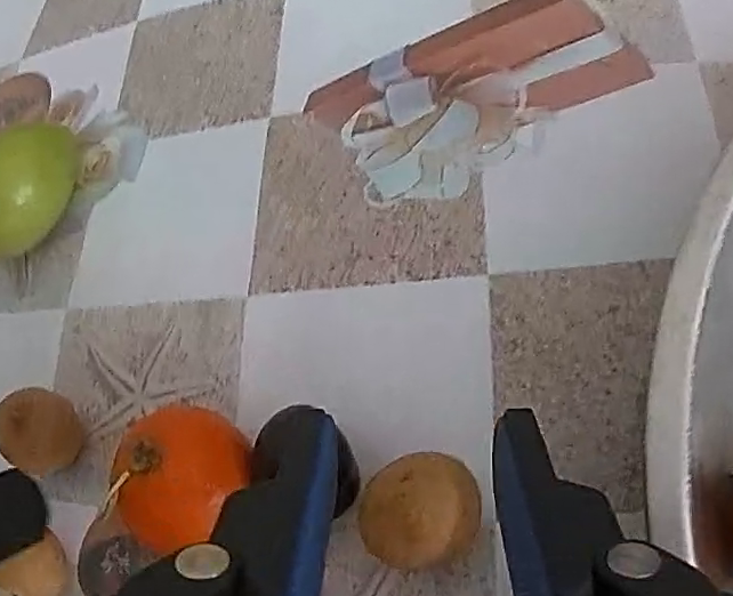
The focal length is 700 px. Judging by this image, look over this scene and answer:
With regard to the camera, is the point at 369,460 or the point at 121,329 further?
the point at 121,329

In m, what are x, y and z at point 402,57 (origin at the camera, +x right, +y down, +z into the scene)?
(0.011, -0.075, 0.209)

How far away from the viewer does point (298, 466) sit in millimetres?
105

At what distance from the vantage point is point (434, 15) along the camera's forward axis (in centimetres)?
21.3

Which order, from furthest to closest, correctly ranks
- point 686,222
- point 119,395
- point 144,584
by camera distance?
point 119,395 > point 686,222 > point 144,584

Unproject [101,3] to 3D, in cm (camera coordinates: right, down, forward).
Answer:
(-11.8, -12.6, 27.1)

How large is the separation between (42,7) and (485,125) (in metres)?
0.229

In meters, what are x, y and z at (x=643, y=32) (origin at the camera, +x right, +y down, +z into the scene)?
(0.083, -0.079, 0.187)

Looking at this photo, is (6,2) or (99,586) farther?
(6,2)

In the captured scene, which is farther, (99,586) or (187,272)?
(187,272)

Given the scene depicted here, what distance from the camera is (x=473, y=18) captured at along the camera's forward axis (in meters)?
0.207

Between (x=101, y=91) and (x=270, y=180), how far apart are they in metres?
0.096

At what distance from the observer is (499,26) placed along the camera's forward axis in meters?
0.203

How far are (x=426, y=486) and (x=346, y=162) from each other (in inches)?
3.98

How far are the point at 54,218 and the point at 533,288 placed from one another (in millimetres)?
155

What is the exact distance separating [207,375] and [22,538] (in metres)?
0.068

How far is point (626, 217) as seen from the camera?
0.553ft

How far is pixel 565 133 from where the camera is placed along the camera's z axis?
182 mm

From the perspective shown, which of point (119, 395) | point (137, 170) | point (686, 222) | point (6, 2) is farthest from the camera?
point (6, 2)

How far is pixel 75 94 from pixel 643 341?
225 mm

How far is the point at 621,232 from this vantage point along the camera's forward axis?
168 millimetres

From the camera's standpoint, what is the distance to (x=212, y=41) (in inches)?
9.37

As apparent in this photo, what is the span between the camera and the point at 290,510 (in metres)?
0.094
